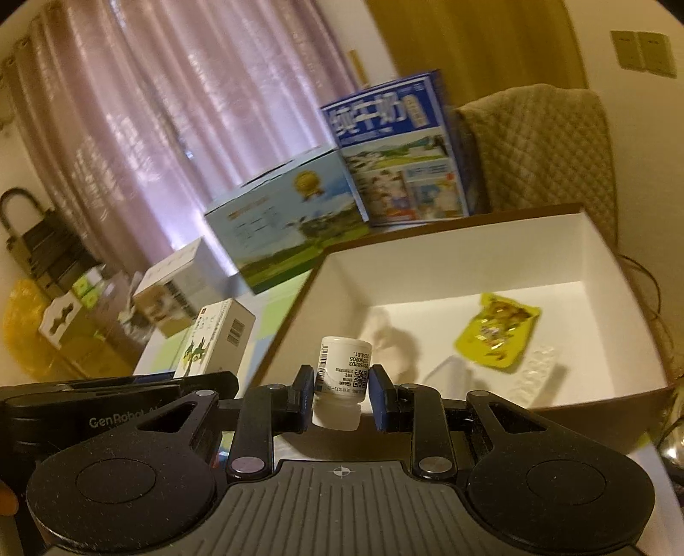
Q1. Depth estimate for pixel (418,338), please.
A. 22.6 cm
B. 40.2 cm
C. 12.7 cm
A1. B

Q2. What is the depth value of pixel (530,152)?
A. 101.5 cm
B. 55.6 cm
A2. B

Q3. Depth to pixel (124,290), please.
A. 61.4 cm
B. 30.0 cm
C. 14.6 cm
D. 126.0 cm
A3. D

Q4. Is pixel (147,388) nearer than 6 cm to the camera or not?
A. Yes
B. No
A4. B

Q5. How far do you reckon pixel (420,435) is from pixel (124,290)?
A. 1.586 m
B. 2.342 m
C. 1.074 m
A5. A

